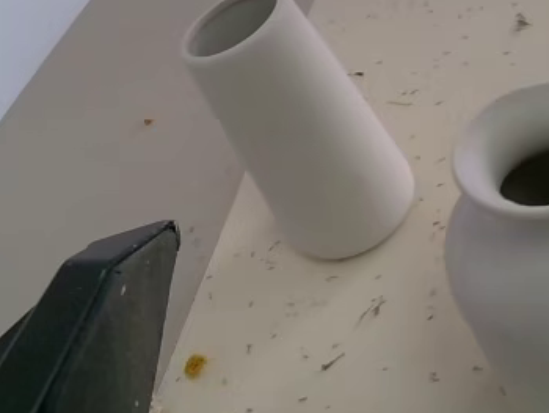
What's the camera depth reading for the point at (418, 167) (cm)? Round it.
The estimated depth of the point at (418, 167) from the camera is 37 cm.
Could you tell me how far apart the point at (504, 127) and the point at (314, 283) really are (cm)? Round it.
The direct distance between the point at (504, 127) and the point at (314, 283) works out to 20 cm.
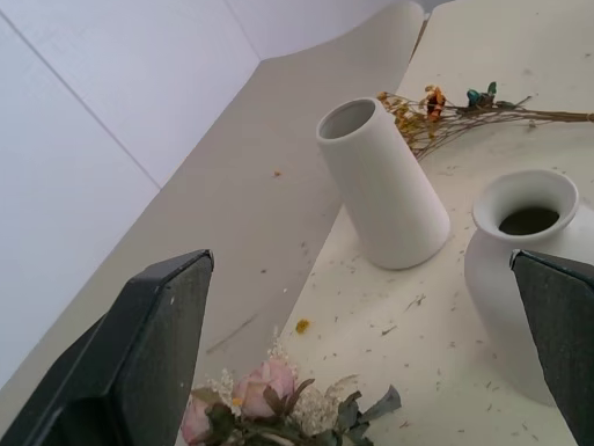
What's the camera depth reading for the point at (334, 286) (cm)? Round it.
The estimated depth of the point at (334, 286) from the camera is 43 cm.
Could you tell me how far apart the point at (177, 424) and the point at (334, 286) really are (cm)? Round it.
The direct distance between the point at (177, 424) and the point at (334, 286) works out to 36 cm.
